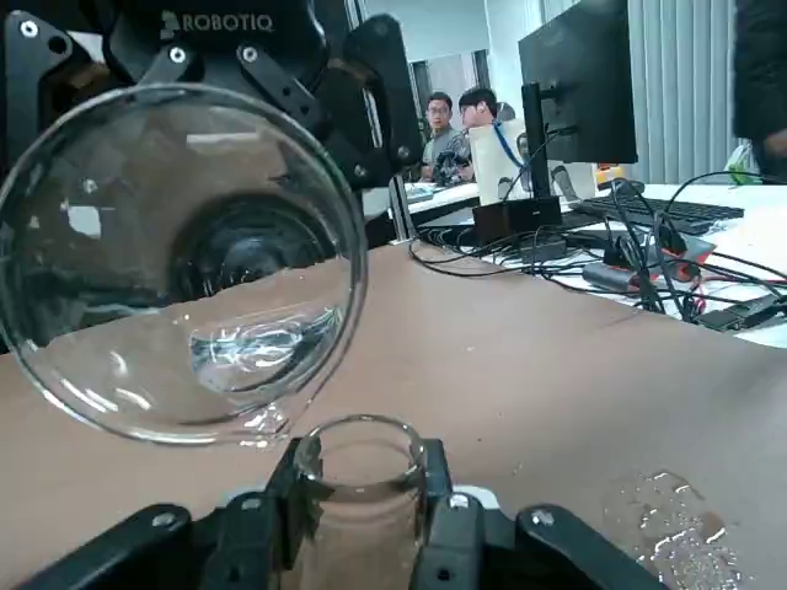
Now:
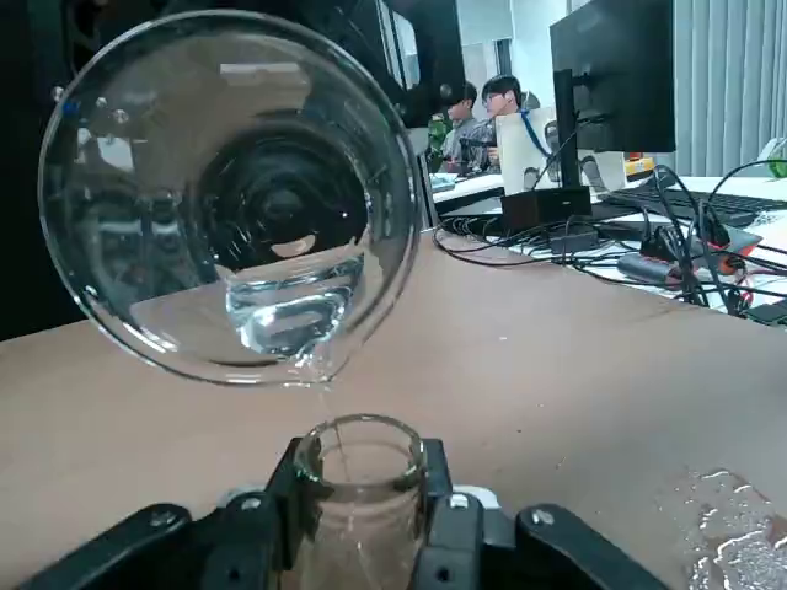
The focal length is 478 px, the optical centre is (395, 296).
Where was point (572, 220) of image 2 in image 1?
[541, 230]
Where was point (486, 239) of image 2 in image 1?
[460, 249]
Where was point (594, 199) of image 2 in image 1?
[565, 208]
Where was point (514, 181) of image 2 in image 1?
[489, 190]
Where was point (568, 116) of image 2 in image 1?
[537, 128]
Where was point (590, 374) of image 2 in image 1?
[550, 382]
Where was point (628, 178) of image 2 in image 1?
[599, 187]
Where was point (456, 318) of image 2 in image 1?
[427, 330]
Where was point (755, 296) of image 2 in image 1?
[708, 303]
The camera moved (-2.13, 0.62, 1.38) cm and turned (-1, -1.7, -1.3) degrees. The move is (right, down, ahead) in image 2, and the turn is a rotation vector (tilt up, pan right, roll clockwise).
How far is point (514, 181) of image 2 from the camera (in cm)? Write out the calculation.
Same point in image 1: (489, 190)
Lens distortion: small
Corrected for the turn = (489, 190) rotated by (1, 1.7, 1.3) degrees = (507, 183)
Shift in x = 507 - 514 = -7 px, too small to triangulate
Depth by eye ≈ 145.4 cm
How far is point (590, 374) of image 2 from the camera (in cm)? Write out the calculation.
Same point in image 1: (550, 382)
Lens distortion: small
Corrected for the turn = (550, 382) rotated by (1, 1.7, 1.3) degrees = (563, 378)
Shift in x = 563 - 590 = -27 px
Pixels from centre = 563 - 395 = 168 px
Depth = (focal length × move right - pixels from centre × move ahead) / shift = (478 × (-2.13) - 168 × 1.38) / (-27) = (-1018.14 - 231.84) / (-27) = -1249.98 / (-27) = 46.3 cm
